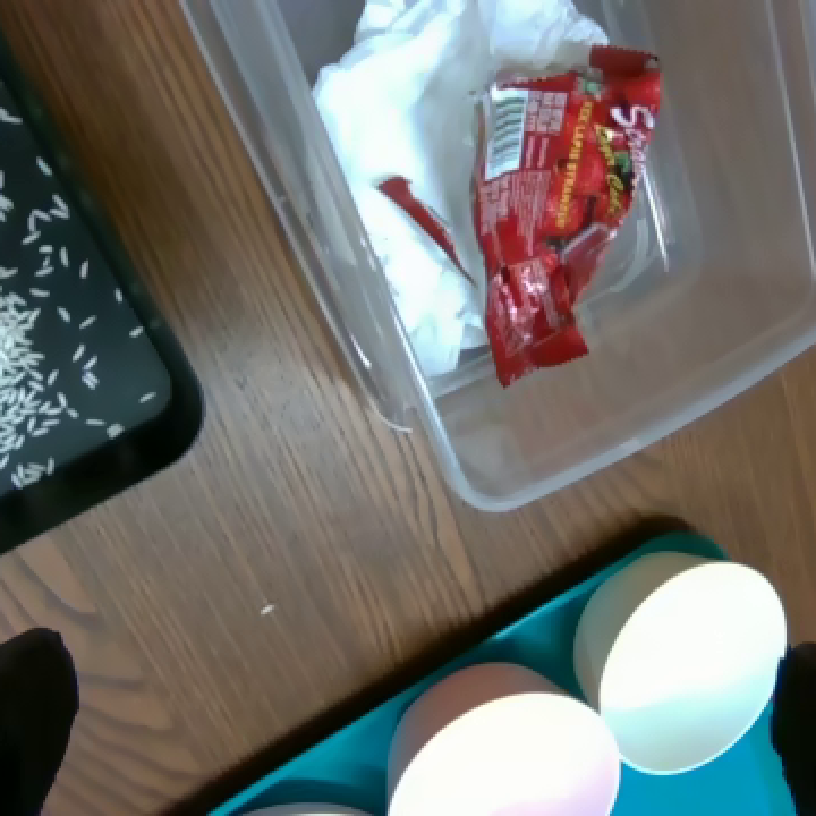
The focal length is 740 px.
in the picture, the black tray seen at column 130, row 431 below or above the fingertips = above
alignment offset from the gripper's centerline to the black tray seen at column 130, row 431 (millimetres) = 121 to the left, then 68 down
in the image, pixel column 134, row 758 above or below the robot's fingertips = below
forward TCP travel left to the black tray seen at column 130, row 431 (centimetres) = 19.5
